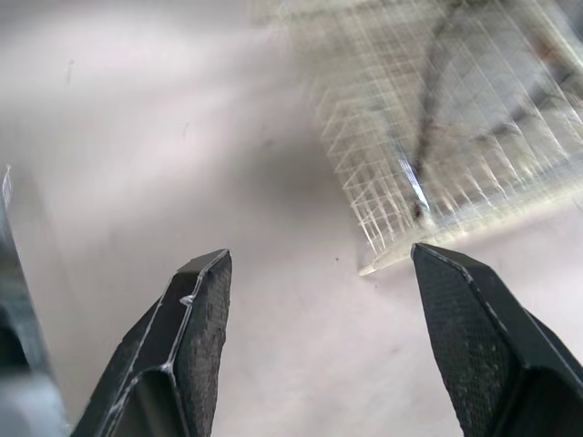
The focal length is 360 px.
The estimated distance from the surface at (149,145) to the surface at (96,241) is 7.2 cm.
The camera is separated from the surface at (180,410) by 6.2 cm.
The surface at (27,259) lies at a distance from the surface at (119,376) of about 18.9 cm.
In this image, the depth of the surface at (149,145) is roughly 23.7 cm.
